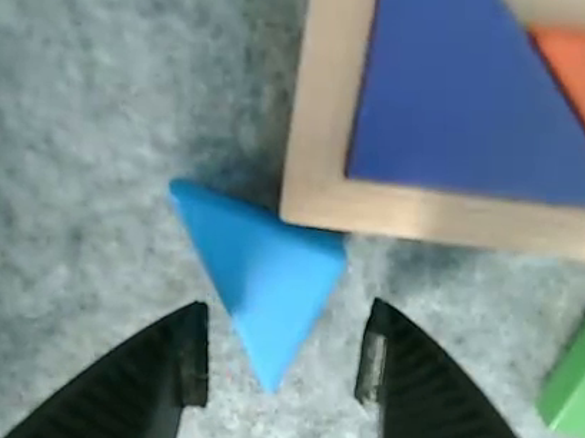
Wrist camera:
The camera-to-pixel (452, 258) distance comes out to 128 mm.
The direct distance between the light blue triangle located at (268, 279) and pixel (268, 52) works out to 41 mm.
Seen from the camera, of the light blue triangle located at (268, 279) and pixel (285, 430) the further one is pixel (285, 430).
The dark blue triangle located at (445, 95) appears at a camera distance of 103 mm.
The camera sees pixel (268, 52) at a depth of 109 mm.
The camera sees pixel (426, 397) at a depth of 100 mm.
